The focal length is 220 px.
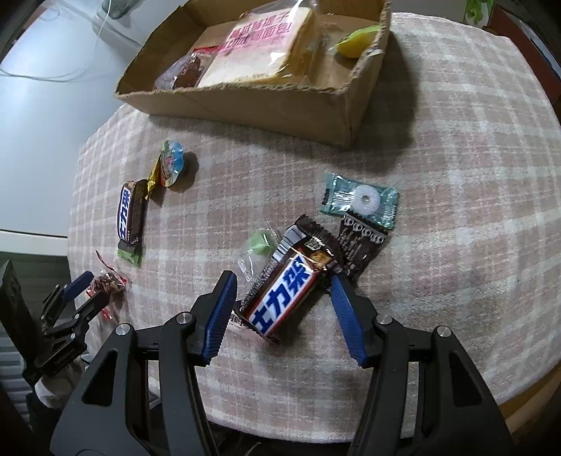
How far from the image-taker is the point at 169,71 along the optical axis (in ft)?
0.512

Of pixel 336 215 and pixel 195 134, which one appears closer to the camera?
pixel 336 215

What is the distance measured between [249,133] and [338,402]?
0.716 feet

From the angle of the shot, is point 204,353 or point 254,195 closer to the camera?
point 204,353

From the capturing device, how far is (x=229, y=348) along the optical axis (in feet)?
0.474

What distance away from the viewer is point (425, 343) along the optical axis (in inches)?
2.40

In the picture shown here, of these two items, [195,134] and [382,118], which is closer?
[382,118]

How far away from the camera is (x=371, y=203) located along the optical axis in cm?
12.2

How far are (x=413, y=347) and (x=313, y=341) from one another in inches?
3.04

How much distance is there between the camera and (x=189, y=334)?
7.0 centimetres

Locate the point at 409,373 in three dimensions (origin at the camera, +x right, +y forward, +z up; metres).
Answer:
(0.087, 0.101, -0.103)

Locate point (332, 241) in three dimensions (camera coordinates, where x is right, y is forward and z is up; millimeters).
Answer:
(28, 119, -11)

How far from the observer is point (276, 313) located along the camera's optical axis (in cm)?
11.5

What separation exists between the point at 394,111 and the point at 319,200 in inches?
3.45

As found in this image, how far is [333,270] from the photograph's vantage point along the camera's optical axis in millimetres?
113

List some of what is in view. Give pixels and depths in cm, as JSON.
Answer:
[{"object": "bread pack", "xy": [266, 45], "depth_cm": 11.7}, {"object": "brown chocolate bar", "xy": [287, 291], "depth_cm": 11.4}]

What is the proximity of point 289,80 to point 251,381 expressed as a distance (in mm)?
216

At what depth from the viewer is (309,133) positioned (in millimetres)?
131
